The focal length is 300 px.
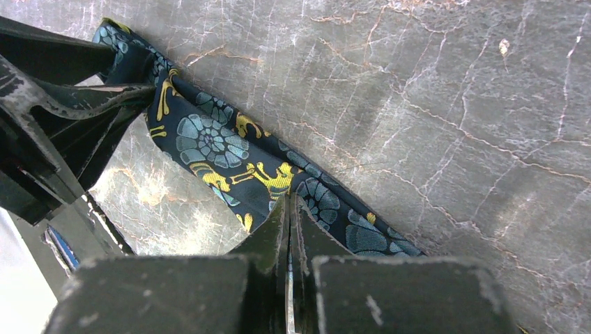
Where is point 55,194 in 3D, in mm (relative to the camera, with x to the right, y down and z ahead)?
(-114, 13, 142)

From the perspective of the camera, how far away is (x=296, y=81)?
0.156 meters

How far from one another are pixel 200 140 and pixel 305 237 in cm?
10.7

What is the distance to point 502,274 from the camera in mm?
114

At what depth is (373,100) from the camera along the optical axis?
5.36 inches

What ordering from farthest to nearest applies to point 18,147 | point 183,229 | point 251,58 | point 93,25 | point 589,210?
point 93,25
point 183,229
point 251,58
point 18,147
point 589,210

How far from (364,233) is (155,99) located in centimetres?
15.1

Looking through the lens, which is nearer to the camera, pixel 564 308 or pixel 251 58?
pixel 564 308

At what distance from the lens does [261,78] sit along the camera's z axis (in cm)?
16.7

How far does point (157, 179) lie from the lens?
0.707 ft

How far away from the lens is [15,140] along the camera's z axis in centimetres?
12.0

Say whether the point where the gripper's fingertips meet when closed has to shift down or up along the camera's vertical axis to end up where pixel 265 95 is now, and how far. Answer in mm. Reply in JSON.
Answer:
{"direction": "up", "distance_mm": 57}

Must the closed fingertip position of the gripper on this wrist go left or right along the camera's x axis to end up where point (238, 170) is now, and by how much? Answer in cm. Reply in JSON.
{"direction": "left", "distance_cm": 2.8}

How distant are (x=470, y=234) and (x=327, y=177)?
64 millimetres

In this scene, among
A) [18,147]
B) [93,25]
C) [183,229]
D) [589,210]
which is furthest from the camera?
[93,25]

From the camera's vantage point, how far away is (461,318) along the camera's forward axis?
3.0 cm

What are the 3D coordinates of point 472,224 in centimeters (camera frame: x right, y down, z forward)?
(7.1, 2.2, 11.8)

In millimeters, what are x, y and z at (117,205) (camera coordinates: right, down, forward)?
(-143, 31, 243)

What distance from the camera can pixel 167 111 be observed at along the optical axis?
0.186m

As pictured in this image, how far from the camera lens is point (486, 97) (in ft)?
0.375

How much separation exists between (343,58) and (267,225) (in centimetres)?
8.8

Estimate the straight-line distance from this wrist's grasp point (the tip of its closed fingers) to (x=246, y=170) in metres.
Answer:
0.031

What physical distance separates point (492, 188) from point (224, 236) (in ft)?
0.464

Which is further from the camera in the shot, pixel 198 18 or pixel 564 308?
pixel 198 18

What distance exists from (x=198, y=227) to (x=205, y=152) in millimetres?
54

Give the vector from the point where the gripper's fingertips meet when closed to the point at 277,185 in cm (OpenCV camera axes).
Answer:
(-0.7, -0.8, 0.5)
